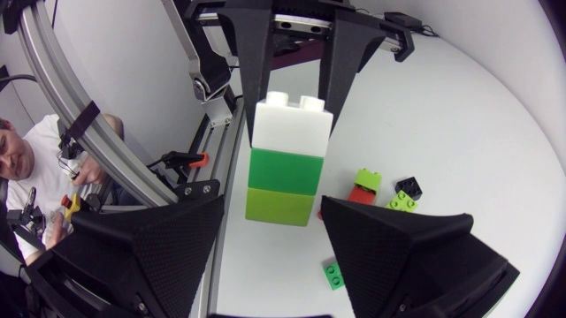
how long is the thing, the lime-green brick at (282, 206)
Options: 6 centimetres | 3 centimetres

3 centimetres

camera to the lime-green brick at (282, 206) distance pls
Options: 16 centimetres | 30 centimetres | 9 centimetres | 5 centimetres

9 centimetres

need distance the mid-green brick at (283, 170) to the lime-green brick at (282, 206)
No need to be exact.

2 centimetres

